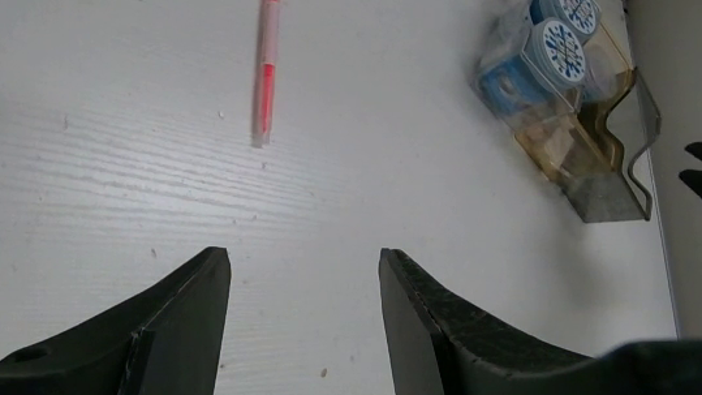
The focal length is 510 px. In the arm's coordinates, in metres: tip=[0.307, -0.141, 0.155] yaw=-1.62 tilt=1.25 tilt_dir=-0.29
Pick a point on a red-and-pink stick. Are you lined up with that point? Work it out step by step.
Red-and-pink stick: pixel (268, 47)
Going straight down, the gripper lands at: (145, 299)
Offset right in the image ≈ 0.063 m
Offset up in the image ≈ 0.167 m
Image right, in the arm's axes = (cos(yaw), sin(yaw)) = (cos(-1.62), sin(-1.62)) = (-0.049, -0.999)
Image up, in the arm's axes = (-sin(yaw), cos(yaw)) = (0.999, -0.049)
Move = offset right × image right + offset up × image up = 0.063 × (-0.049, -0.999) + 0.167 × (0.999, -0.049) = (0.164, -0.071) m
Goal = tip + move = (0.307, -0.141) + (0.164, -0.071) = (0.471, -0.212) m
Length of the move = √(0.164² + (-0.071)²) = 0.179 m
Lined up (within 0.02 m)? 0.179 ≥ 0.02, so no
